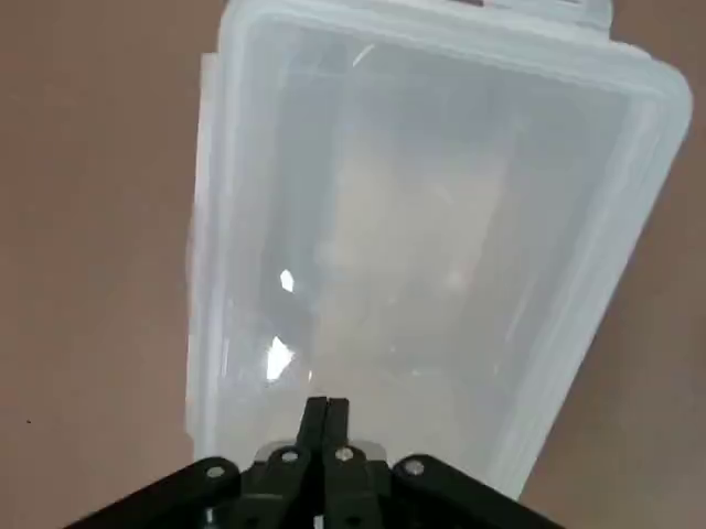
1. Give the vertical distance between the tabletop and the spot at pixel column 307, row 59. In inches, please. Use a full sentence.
Relative to the tabletop, the height of the spot at pixel column 307, row 59 is 0.7 in.
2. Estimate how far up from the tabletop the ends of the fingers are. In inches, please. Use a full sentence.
To bring its tips level with the tabletop, the hand must descend 5.6 in.
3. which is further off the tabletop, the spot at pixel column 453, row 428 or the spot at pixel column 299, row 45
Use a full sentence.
The one that's higher is the spot at pixel column 299, row 45.
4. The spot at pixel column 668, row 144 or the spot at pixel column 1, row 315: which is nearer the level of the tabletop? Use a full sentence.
Of the spot at pixel column 668, row 144 and the spot at pixel column 1, row 315, the spot at pixel column 1, row 315 is lower.
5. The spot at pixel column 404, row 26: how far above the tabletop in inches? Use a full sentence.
The spot at pixel column 404, row 26 is 3.1 in above the tabletop.
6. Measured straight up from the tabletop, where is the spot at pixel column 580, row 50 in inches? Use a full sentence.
Relative to the tabletop, the height of the spot at pixel column 580, row 50 is 4.1 in.
